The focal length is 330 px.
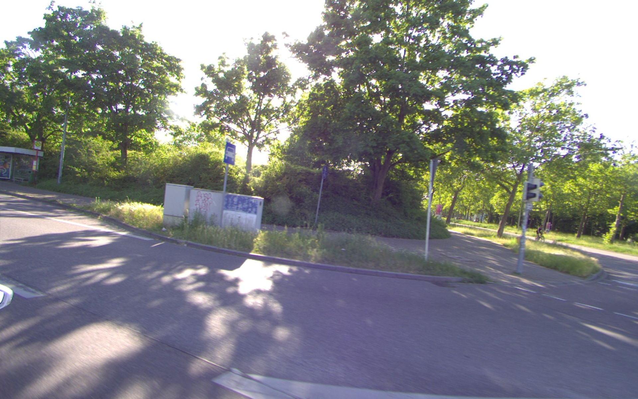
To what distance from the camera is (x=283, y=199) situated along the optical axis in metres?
16.5

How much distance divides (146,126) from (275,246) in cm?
1550

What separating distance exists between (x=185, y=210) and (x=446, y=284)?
7.99 metres

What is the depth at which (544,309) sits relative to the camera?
21.6ft

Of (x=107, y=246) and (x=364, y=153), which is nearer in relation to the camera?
(x=107, y=246)

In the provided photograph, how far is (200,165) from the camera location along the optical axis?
19.1 meters

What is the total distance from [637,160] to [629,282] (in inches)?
1325

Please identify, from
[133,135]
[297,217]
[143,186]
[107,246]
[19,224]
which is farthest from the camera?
[133,135]

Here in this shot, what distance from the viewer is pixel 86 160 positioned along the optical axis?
23574 millimetres

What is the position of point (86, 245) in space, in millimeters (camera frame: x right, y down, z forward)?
(-5008, 770, 7033)

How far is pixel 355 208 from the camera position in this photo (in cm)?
1786

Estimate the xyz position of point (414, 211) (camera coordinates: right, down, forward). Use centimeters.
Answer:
(608, 23, 2126)

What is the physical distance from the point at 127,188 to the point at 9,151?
36.0ft

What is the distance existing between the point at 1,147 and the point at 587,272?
117 feet

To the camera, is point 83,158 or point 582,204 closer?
point 83,158

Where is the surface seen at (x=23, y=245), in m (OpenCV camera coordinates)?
(-5.74, 0.69, 6.33)

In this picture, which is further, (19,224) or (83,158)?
(83,158)

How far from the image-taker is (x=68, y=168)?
23.8 meters

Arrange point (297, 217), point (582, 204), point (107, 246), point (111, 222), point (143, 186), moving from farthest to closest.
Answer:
point (582, 204)
point (143, 186)
point (297, 217)
point (111, 222)
point (107, 246)

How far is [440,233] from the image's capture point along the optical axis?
747 inches

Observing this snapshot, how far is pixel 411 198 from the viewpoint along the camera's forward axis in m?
23.5

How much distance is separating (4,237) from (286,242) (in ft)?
20.3

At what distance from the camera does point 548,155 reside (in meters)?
22.0
